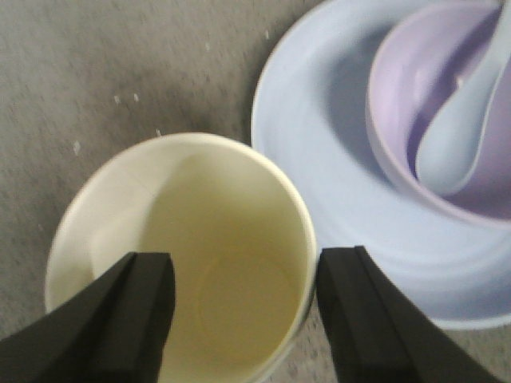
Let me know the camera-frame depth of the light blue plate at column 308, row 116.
10.8 inches
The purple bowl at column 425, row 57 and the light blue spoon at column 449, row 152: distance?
2.6 inches
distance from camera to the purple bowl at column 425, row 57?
10.4 inches
